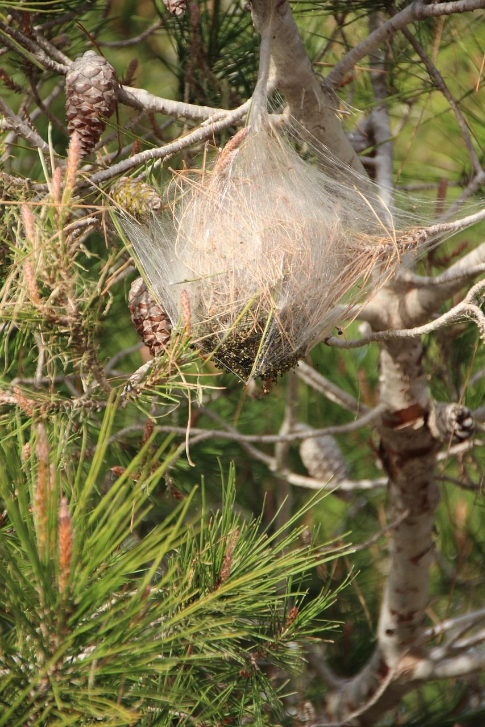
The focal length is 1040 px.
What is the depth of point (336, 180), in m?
0.817
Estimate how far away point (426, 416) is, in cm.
96.7
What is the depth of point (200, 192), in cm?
74.0
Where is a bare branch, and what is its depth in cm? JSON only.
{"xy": [284, 436], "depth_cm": 96.8}
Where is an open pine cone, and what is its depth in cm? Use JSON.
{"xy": [90, 97], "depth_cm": 72.7}
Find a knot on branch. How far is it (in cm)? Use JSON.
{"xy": [451, 422], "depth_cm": 93.7}
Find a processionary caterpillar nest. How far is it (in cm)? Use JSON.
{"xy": [266, 248], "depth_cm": 70.4}
